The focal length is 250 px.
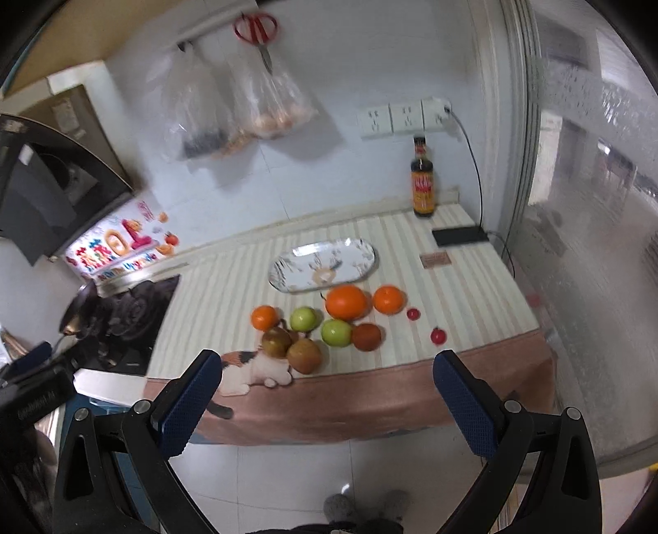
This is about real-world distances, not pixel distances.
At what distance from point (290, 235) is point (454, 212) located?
1.693 ft

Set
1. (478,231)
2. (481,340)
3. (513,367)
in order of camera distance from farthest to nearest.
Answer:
1. (478,231)
2. (481,340)
3. (513,367)

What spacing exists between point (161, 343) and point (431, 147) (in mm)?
954

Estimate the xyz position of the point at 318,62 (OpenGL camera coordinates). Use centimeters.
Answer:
(-2.1, 49.9, -42.7)

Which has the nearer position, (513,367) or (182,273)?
(513,367)

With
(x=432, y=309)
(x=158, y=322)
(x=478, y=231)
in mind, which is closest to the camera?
(x=432, y=309)

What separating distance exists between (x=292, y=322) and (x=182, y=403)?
1.479 ft

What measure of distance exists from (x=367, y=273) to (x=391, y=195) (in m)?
0.278

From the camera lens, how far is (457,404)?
0.270 ft

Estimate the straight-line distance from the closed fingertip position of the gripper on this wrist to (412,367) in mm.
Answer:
360

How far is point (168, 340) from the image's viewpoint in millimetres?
614

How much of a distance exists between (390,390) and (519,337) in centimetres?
28.8

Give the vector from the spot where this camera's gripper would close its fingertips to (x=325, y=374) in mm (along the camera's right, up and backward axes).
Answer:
(-4, -145, -333)

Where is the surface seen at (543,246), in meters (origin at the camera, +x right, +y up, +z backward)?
(0.541, 0.082, -0.464)

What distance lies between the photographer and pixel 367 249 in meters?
0.632

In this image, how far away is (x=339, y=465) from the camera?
91.8cm

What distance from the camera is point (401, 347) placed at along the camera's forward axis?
46.2 centimetres

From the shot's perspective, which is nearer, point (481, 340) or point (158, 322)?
point (481, 340)

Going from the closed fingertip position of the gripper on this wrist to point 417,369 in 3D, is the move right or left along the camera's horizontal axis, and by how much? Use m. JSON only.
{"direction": "right", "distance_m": 0.163}

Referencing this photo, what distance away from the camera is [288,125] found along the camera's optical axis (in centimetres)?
46.5

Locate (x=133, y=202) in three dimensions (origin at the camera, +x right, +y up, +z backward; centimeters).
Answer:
(-65.8, 25.9, -64.8)

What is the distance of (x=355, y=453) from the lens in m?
0.944

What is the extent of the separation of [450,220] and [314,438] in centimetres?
67.4

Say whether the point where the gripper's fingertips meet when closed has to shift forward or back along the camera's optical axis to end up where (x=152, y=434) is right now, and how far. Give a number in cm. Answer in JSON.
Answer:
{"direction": "back", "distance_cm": 7.3}

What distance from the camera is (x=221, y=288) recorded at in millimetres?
703

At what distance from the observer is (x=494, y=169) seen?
1.639 ft

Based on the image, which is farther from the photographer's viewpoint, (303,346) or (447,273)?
(447,273)
